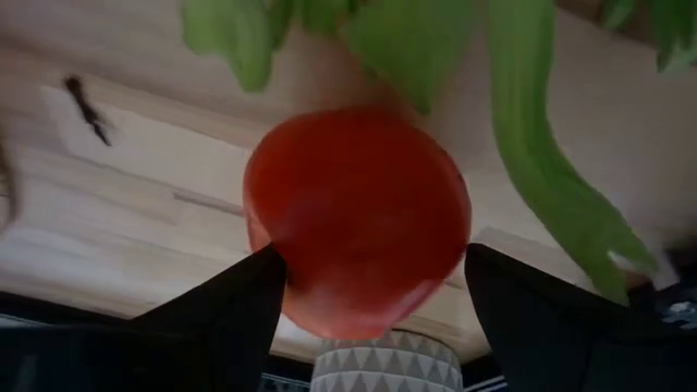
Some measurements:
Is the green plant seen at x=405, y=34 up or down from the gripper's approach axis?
up
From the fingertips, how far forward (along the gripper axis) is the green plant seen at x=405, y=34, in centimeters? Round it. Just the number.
1
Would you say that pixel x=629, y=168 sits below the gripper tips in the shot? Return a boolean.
False
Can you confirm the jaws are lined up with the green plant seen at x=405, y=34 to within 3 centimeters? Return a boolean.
False
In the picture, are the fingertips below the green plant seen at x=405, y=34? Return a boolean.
True
